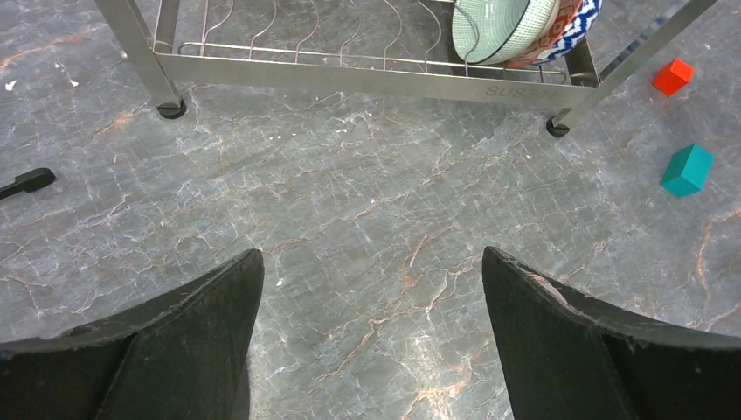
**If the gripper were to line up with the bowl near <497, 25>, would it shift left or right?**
Right.

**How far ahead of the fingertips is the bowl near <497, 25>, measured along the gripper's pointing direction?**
Around 27.4 cm.

